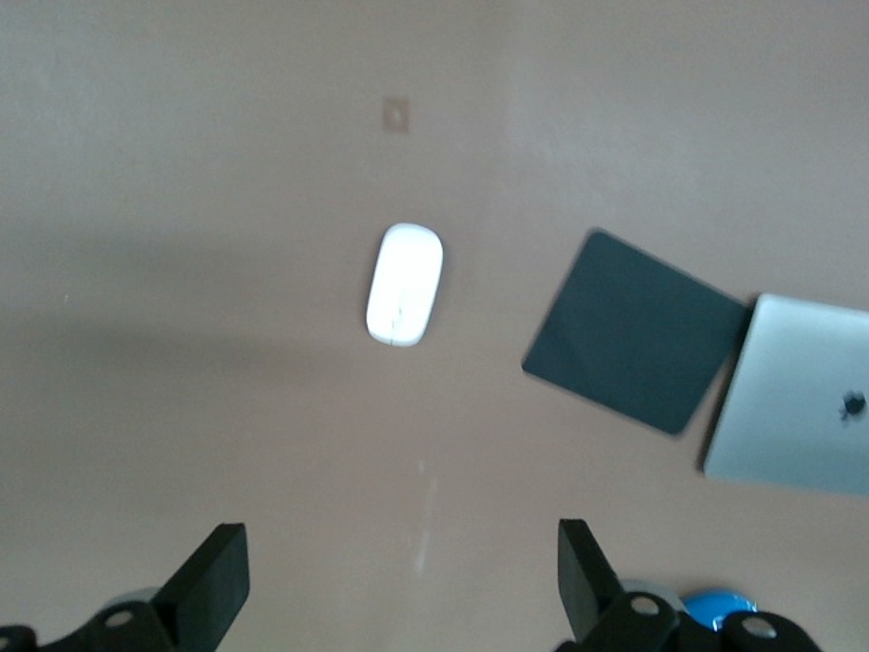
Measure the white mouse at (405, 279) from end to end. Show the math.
Physical size ≈ 11.7 cm
Edges: (389, 344), (419, 225)
Apparent size = sqrt((419 - 389)^2 + (344 - 225)^2) = 123 px
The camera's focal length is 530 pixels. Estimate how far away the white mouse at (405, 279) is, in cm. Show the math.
Distance from the camera = focal length * physical size / apparent size = 530 * 11.7 / 123 = 50.4 cm
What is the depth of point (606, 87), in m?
0.484
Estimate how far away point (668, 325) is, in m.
0.548
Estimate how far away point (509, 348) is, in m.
0.540
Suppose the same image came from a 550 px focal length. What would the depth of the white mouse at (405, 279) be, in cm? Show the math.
Distance from the camera = focal length * physical size / apparent size = 550 * 11.7 / 123 = 52.3 cm
